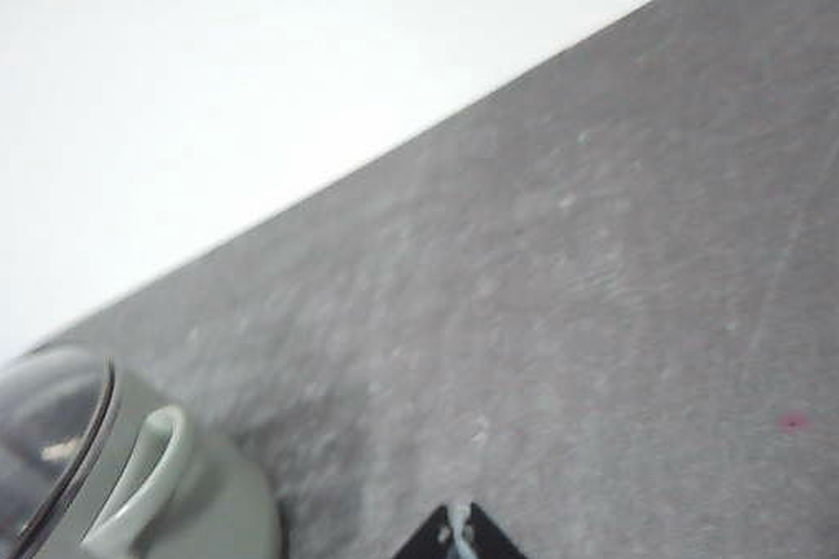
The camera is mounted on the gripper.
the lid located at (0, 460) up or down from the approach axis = down
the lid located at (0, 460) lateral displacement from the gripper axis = 27.4 centimetres to the left
